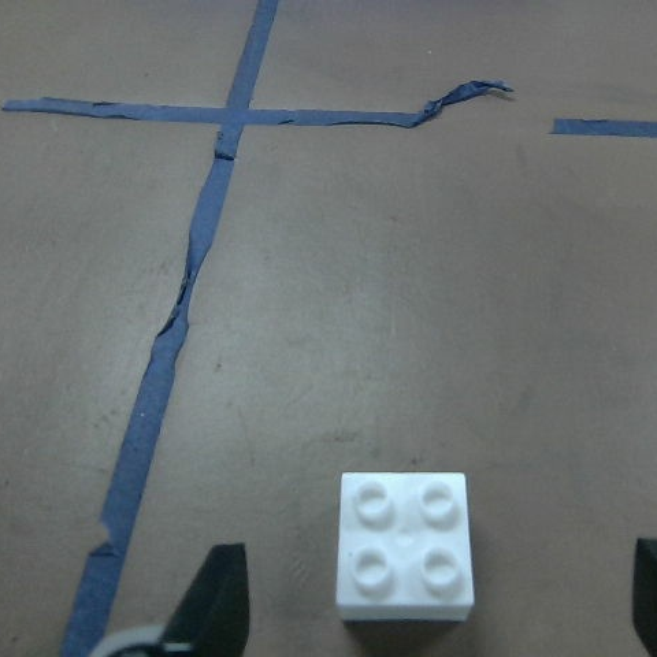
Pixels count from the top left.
### width of the white block at (404,523), in cm? Tell me briefly.
The real-world width of the white block at (404,523) is close to 3.1cm.

### what depth is the white block at (404,523) at
(Unit: cm) Tell me briefly.
The white block at (404,523) appears at a camera distance of 15.4cm.

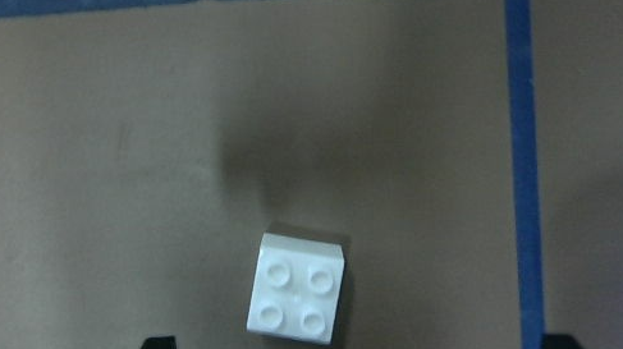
### what depth is the white block at (299,271) at
(Unit: cm) Tell me briefly.
The white block at (299,271) appears at a camera distance of 21.9cm.

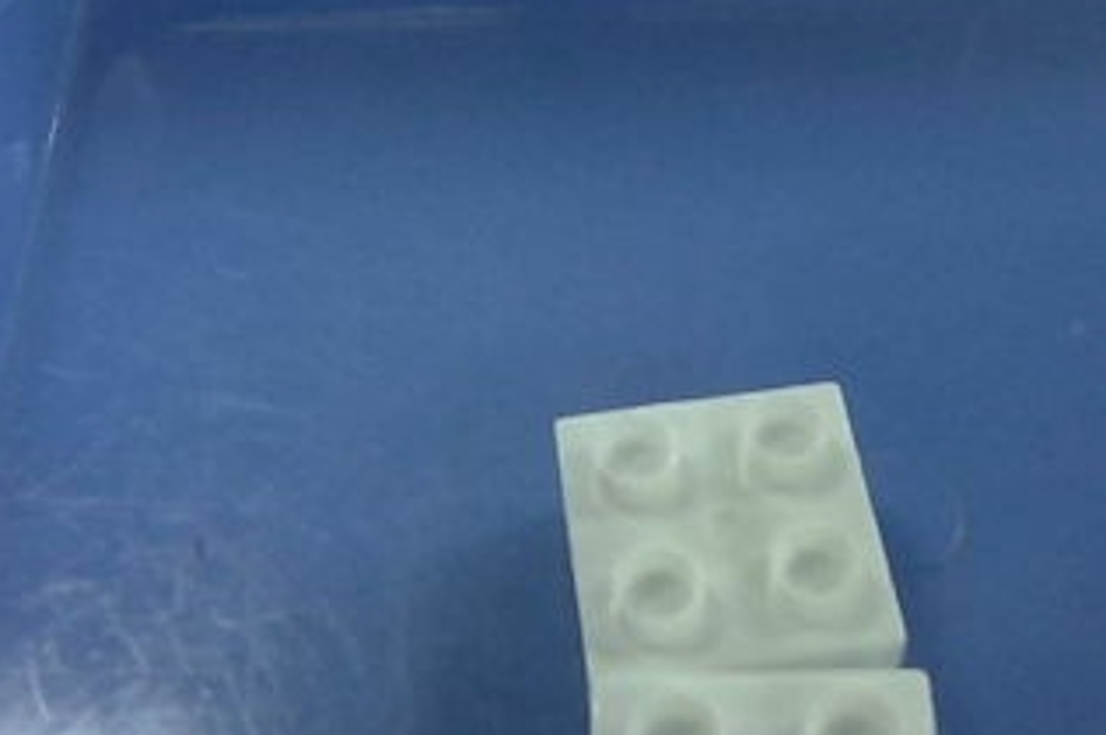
### what depth is the white block at (726,547) at
(Unit: cm) Tell me briefly.
The white block at (726,547) appears at a camera distance of 16.8cm.

